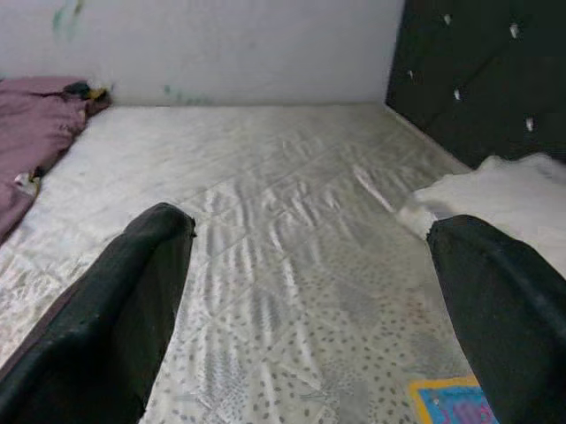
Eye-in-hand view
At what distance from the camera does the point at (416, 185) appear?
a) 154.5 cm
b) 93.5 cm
b

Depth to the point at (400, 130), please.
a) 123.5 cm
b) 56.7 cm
a

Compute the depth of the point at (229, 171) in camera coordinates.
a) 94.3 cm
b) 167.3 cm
a

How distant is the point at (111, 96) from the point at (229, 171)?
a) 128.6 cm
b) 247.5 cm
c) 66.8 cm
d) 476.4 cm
c

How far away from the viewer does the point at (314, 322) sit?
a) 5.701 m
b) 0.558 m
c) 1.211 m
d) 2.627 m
b

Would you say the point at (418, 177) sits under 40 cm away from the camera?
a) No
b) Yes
a

